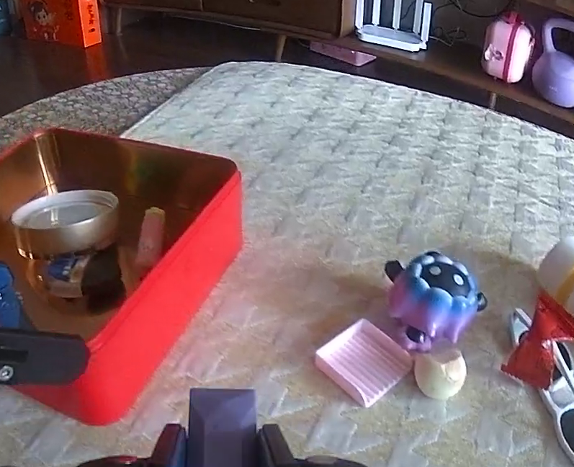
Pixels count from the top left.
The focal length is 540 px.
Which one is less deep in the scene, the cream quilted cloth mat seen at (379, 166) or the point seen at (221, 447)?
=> The point seen at (221, 447)
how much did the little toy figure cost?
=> Can't tell the price of the toy from a photo.
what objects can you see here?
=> A red box with a few items in it, a blue-purple toy figure, a pink ridged square, a small cream-coloured piece, a shiny red wrapper, and a white device, a pink case and a purple kettlebell-shaped item in the background.
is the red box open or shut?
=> It's open, with the inside visible.
